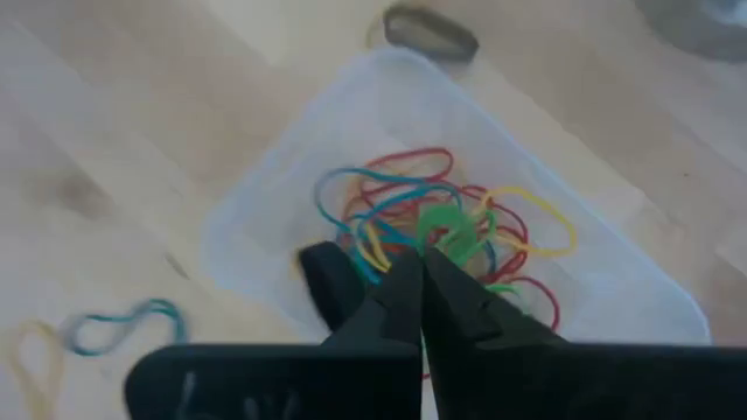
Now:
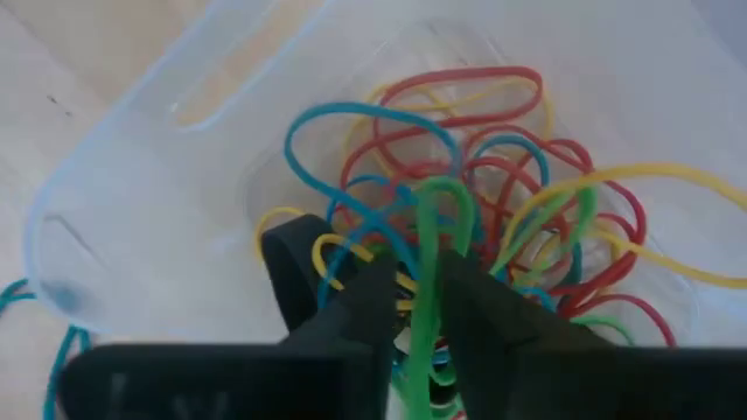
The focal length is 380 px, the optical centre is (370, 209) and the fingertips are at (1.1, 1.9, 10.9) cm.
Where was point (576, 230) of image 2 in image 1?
[487, 238]
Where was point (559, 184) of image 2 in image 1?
[472, 211]
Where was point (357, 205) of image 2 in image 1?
[354, 232]
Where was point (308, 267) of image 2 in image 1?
[333, 276]
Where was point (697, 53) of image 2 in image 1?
[539, 131]
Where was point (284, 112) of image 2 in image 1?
[313, 176]
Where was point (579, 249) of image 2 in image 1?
[492, 250]
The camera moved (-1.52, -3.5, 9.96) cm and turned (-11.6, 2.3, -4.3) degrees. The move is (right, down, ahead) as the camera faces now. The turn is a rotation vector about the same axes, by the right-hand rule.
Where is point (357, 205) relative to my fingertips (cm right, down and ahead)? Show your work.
Same point in image 1: (354, 232)
Lens distortion: small
Corrected for the turn = (354, 232) rotated by (11.6, -2.3, 4.3) degrees = (340, 153)
Parallax in y = 153 - 205 = -52 px
Pixels from centre = 153 - 209 = -56 px
Depth = (focal length * move down - pixels from centre * move ahead) / parallax = (380 * (-3.5) - (-56) * 9.96) / (-52) = (-1330 - (-557.76)) / (-52) = -772.24 / (-52) = 14.9 cm
Right of the camera = (x - centre x) * depth / focal length = (357 - 370) * 14.9 / 380 = -0.5 cm
Down from the camera = (y - centre y) * depth / focal length = (205 - 209) * 14.9 / 380 = -0.2 cm
Offset = (right, down, depth) - fingertips = (-0.5, -0.2, 14.9) - (1.1, 1.9, 10.9) = (-1.6, -2.1, 4.0) cm
Between the fingers? no
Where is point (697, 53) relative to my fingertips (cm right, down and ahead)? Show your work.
Same point in image 1: (539, 131)
Lens distortion: small
Corrected for the turn = (539, 131) rotated by (11.6, -2.3, 4.3) degrees = (539, 62)
Parallax in x = 539 - 697 = -158 px
Pixels from centre = 539 - 370 = 169 px
Depth = (focal length * move right - pixels from centre * move ahead) / parallax = (380 * (-1.52) - 169 * 9.96) / (-158) = (-577.6 - 1683.24) / (-158) = -2260.84 / (-158) = 14.3 cm
Right of the camera ~ 12.5 cm
Down from the camera ~ -6.0 cm
Offset = (right, down, depth) - fingertips = (12.5, -6.0, 14.3) - (1.1, 1.9, 10.9) = (11.4, -7.9, 3.4) cm
Between the fingers? no
